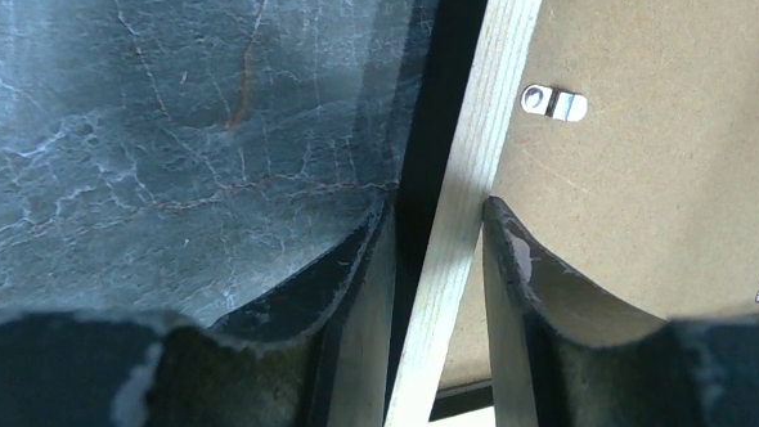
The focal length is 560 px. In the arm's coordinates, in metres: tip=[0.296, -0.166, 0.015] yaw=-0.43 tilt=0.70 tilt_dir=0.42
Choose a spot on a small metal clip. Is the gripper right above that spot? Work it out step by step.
Small metal clip: pixel (558, 104)
Where the gripper would land: (437, 211)
Gap right in the picture ~ 0.037 m
Gap up in the picture ~ 0.026 m
Picture right, in the arm's axes = (cos(yaw), sin(yaw)) = (cos(-0.43), sin(-0.43)) = (0.909, -0.417)
Picture up, in the arm's axes = (-sin(yaw), cos(yaw)) = (0.417, 0.909)
Move = gap right * picture right + gap up * picture up = 0.037 * (0.909, -0.417) + 0.026 * (0.417, 0.909) = (0.044, 0.008) m
New position = tip + move = (0.296, -0.166) + (0.044, 0.008) = (0.340, -0.158) m
Distance to move = sqrt(0.044**2 + 0.008**2) = 0.045 m
Lined up (within 0.02 m)? 0.045 >= 0.02, so no
